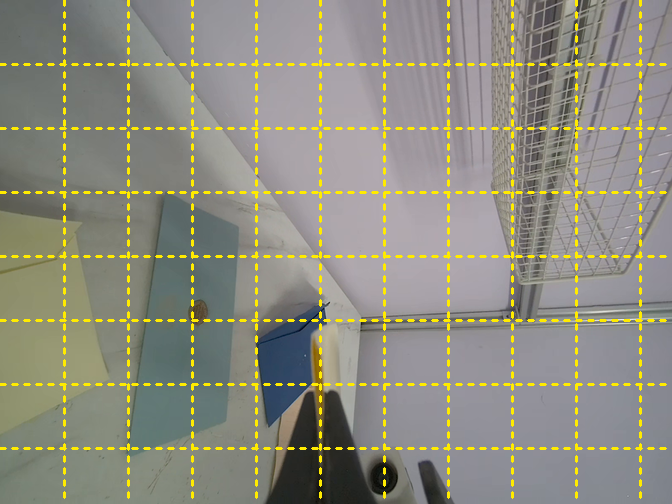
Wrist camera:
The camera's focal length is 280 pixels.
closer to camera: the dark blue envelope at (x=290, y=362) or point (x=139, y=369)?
point (x=139, y=369)

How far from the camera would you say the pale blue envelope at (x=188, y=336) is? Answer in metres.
0.290

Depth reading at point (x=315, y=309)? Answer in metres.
0.496

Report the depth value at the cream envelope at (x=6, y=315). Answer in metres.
0.171

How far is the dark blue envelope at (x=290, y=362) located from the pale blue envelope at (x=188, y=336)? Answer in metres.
0.196

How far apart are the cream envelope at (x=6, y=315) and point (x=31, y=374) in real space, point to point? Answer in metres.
0.040

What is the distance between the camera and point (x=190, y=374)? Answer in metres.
0.287

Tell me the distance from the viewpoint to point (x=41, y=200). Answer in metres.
0.194

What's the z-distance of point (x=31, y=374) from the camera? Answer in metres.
0.179

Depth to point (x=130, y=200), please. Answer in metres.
0.251

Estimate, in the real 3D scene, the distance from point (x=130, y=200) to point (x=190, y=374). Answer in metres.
0.171

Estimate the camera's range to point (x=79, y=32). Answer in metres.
0.229

